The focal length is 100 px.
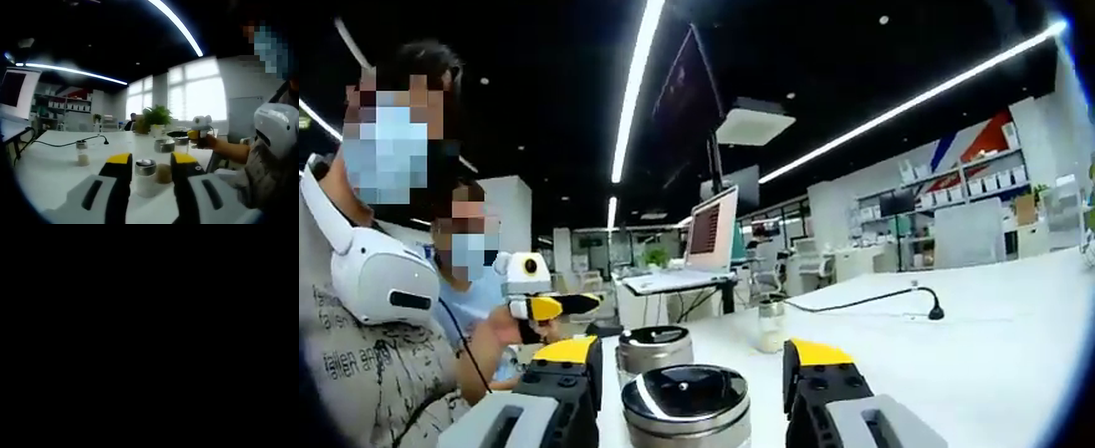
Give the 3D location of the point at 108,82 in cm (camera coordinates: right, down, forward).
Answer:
(-238.1, -152.1, 481.3)

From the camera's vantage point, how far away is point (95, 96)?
4779mm

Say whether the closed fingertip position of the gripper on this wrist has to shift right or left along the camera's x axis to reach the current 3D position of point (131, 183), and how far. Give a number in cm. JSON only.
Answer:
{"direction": "left", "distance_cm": 5.3}

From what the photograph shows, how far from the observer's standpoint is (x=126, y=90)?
4822mm

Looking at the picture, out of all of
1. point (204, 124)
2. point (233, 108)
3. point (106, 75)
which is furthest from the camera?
point (106, 75)

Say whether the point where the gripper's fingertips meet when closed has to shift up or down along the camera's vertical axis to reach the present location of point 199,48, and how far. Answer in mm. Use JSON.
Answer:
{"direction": "up", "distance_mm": 1525}

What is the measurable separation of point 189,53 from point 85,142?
3276mm

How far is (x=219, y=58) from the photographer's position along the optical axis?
1954 mm

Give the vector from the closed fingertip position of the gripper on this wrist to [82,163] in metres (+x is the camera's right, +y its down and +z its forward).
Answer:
(-0.252, 0.144, 0.123)

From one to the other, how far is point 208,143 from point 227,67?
8.621ft

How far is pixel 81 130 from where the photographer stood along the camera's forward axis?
1.19 meters

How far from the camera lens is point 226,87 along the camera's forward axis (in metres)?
1.87

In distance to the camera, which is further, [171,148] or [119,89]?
[119,89]

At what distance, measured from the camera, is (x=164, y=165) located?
215 mm

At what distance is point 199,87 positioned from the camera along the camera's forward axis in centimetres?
239.7

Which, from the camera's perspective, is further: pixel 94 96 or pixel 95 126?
pixel 94 96

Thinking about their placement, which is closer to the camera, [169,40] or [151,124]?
[151,124]

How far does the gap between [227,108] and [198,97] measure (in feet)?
2.83

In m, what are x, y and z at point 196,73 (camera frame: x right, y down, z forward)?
(1.289, -1.085, 2.460)

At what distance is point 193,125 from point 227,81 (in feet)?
7.87

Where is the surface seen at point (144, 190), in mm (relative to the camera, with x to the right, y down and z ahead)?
(-18, 197, 181)

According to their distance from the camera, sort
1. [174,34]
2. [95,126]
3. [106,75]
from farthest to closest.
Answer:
[106,75] > [95,126] > [174,34]

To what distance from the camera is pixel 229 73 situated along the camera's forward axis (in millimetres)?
1800

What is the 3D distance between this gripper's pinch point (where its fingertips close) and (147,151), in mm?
435

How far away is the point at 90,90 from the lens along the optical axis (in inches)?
181.31

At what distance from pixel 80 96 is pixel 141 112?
349.1 centimetres

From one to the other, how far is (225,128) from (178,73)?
2139mm
